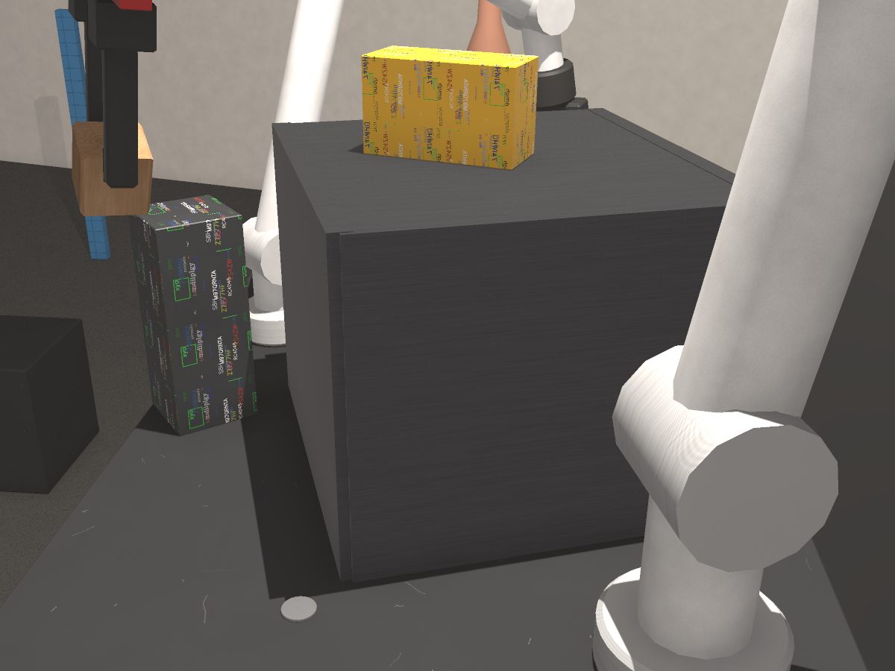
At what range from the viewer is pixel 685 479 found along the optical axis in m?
0.503

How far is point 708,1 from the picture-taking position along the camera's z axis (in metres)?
3.778

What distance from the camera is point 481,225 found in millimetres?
607

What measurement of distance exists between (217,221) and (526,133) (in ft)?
0.888

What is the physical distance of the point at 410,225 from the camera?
603 millimetres

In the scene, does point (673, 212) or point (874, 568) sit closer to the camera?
point (673, 212)

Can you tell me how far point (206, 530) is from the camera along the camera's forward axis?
2.450ft

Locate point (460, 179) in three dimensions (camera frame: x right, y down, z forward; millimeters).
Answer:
(9, -112, 701)

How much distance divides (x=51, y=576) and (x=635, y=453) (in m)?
0.422

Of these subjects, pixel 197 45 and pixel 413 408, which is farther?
pixel 197 45

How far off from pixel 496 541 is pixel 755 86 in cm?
352.5

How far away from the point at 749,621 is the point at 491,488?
194 millimetres

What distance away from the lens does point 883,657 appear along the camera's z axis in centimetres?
97.8

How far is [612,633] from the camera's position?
1.959 ft

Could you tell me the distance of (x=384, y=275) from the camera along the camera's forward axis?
60.4 centimetres

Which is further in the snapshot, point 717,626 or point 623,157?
point 623,157

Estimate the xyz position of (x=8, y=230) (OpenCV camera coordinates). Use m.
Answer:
(-1.865, -0.448, 4.171)
